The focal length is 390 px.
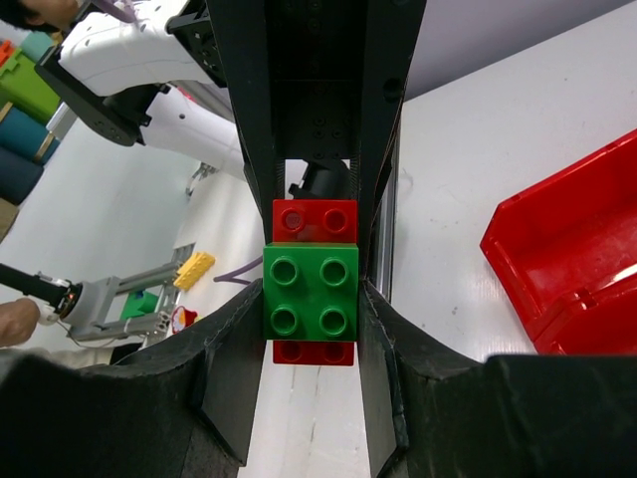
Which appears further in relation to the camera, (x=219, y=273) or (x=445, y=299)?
(x=219, y=273)

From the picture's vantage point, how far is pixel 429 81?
691 mm

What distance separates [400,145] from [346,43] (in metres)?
0.496

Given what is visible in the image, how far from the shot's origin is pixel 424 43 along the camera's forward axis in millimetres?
633

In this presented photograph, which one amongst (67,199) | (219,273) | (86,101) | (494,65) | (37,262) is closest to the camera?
(86,101)

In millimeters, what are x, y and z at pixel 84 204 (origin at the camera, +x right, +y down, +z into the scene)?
(-1300, -174, 2081)

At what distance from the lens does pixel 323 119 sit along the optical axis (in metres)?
0.191

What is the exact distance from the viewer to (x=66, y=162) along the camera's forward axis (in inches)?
81.53

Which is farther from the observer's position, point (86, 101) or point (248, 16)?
point (86, 101)

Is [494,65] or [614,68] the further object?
[494,65]

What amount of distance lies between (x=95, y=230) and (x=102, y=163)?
1.320ft

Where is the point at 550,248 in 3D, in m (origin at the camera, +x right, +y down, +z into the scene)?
(0.238, 0.012, 0.412)

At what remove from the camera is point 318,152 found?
8.17 inches

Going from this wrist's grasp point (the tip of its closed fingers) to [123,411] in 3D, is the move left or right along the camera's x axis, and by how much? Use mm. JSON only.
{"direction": "left", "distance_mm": 21}

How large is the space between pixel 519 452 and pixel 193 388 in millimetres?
55

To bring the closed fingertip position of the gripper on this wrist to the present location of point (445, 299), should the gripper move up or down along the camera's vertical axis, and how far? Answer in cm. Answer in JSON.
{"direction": "down", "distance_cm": 5.5}

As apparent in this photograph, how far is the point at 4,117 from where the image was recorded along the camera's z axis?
6.533ft

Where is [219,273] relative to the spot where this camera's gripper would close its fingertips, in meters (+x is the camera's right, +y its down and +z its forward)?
(-0.209, 0.054, 0.634)

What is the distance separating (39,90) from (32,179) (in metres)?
0.508

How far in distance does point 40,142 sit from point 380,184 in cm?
253.1

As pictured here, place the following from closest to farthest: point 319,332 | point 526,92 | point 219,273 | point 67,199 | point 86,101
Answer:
1. point 319,332
2. point 86,101
3. point 526,92
4. point 219,273
5. point 67,199

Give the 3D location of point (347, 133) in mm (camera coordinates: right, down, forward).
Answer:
(11, -52, 196)

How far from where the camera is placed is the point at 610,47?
1.585ft

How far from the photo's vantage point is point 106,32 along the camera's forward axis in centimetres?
33.2

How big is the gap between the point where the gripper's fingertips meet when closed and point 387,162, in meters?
0.067

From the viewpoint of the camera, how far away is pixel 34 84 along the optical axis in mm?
2078

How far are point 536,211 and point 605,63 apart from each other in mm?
250
